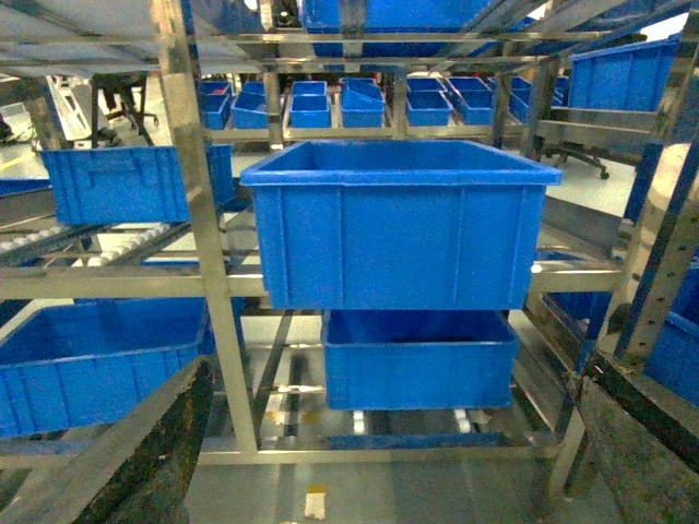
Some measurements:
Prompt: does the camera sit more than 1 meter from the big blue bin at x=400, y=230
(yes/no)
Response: no

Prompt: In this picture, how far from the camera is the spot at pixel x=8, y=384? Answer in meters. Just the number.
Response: 0.864

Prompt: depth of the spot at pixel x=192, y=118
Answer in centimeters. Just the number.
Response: 57.0

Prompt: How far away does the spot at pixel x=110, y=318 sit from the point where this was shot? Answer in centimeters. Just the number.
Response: 115.8

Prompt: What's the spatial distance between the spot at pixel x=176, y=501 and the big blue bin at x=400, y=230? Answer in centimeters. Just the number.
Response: 44.0

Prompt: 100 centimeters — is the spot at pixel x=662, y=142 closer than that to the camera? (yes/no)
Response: yes

